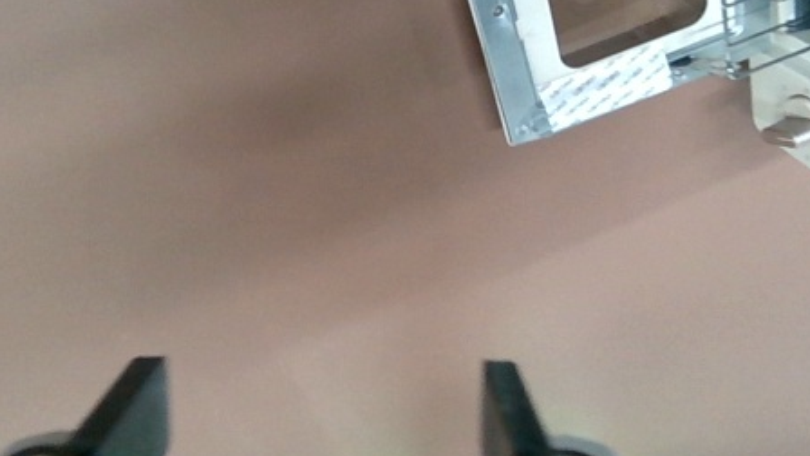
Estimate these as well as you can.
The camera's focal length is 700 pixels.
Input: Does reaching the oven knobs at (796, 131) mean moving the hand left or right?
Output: Right, I think.
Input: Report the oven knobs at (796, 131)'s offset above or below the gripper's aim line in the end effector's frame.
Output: Move the gripper 2.6 centimeters up.
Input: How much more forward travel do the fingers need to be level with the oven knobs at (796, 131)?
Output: About 23.8 centimeters along the axis.
